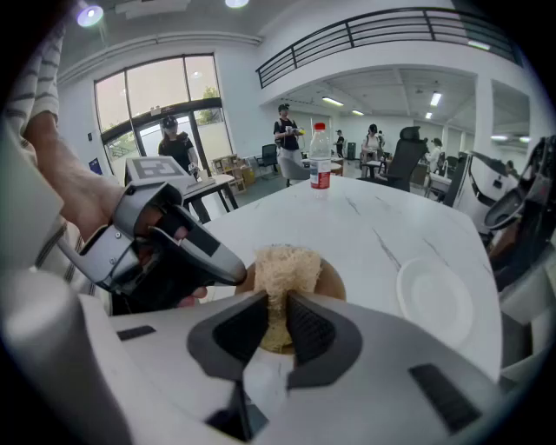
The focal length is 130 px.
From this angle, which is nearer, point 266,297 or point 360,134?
point 266,297

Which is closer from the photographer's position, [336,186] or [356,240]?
[356,240]

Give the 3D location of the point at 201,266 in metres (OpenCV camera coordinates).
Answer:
(-0.059, 0.031, 0.089)

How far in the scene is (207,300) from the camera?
0.176 m

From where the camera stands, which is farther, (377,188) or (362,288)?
(377,188)

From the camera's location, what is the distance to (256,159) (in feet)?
12.123

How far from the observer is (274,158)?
352.8 cm

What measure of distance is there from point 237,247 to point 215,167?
281.3cm

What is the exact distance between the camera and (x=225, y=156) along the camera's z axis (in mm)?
2491

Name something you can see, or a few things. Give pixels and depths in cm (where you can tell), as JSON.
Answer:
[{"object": "brown bowl", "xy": [336, 281]}, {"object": "white table", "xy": [382, 217], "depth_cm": 28.6}, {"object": "white plate", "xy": [434, 299]}]

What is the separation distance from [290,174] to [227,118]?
3.393m

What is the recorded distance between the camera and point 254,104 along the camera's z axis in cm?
314.4

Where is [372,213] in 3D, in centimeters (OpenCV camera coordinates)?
(24.7, -3.2, 30.8)

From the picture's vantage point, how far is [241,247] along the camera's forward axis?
270 mm

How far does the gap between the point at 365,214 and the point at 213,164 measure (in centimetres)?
297.2

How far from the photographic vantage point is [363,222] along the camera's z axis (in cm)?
28.0

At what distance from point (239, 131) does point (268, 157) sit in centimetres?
126.0

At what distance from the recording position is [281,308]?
0.321ft
